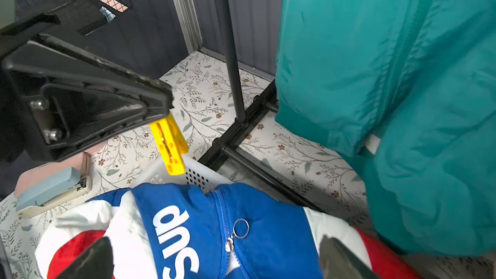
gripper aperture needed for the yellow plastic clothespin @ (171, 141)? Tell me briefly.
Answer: Something like 1.9cm.
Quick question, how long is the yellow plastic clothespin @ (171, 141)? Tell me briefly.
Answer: around 4.0cm
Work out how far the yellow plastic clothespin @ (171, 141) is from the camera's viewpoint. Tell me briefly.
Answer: 15.7cm or so.
